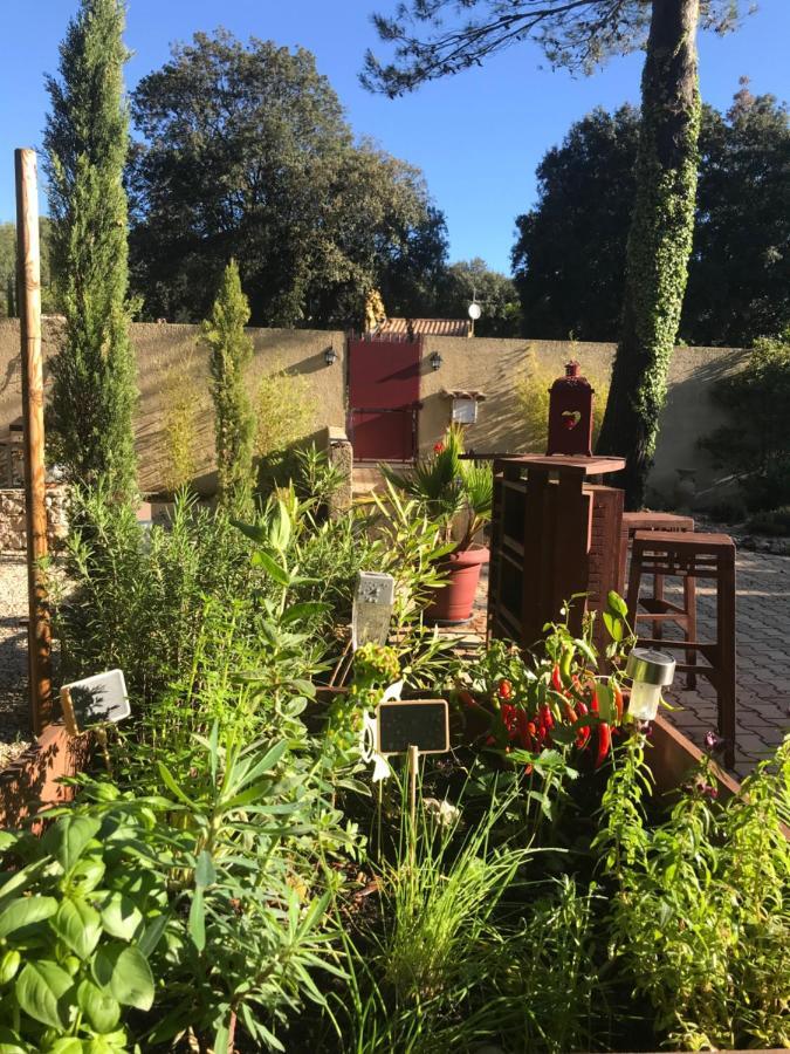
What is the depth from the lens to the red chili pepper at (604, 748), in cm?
176.8
